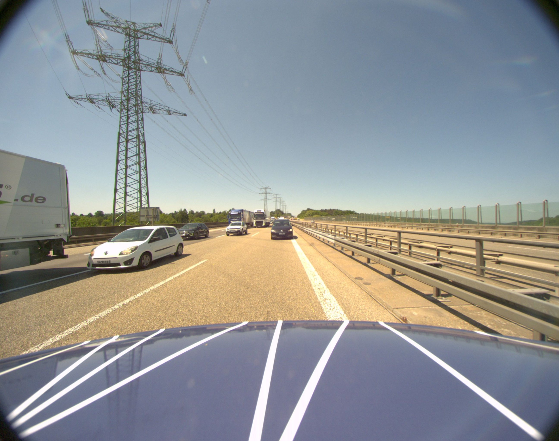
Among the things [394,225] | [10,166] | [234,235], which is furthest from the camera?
[394,225]

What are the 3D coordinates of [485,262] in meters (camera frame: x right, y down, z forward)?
(5.13, 1.00, 4.92)

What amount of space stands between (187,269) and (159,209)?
21.7 meters

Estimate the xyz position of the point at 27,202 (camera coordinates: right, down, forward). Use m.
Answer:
(-7.47, -0.59, 5.79)

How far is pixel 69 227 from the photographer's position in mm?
6816

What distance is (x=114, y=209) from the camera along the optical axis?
164 ft

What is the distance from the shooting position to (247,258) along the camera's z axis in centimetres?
871

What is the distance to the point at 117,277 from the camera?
6.36 metres

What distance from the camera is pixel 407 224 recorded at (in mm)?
37912

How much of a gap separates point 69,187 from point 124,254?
315 centimetres

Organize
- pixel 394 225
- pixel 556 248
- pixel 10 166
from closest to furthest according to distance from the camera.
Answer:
pixel 10 166 → pixel 556 248 → pixel 394 225

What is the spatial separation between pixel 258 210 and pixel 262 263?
35474 millimetres

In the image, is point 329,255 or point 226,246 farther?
point 226,246

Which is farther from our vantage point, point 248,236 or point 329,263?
point 248,236

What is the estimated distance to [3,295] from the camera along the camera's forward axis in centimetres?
490

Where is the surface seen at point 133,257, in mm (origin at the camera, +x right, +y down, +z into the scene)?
(-4784, 1134, 6399)

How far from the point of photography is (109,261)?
19.9 feet

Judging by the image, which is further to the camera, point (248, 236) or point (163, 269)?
point (248, 236)

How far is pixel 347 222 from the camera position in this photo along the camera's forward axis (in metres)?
73.6

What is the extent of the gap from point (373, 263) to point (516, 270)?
259 cm

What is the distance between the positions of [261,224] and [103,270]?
35.3m

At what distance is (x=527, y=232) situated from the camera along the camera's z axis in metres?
19.3

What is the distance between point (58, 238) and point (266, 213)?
36763mm
